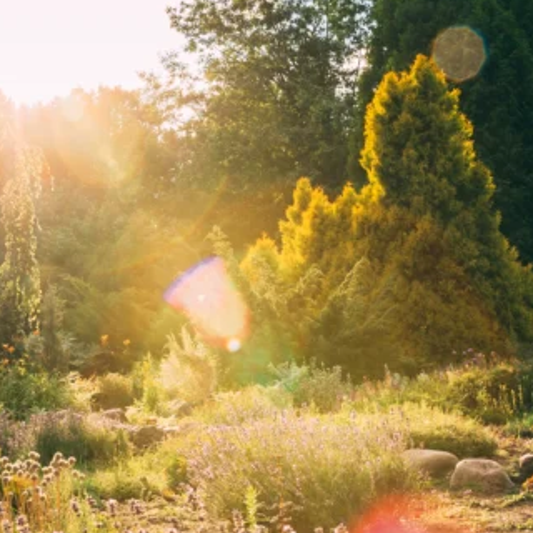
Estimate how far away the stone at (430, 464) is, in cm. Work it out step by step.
Edges: (402, 455), (458, 461)
Real span ≈ 39.8 cm
Span in the image = √((458 − 402)² + (461 − 455)²) = 56 px
Focal length ≈ 900 px
Depth = focal length × real span / span in the image = 900 × 39.8 / 56 = 639.6 cm
